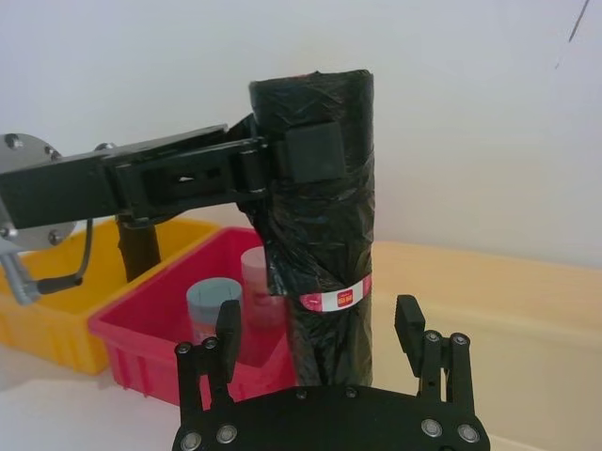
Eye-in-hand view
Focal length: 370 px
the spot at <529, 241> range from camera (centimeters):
45.7
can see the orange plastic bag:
No
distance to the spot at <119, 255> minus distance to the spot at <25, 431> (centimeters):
21.8
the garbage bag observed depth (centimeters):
15.2
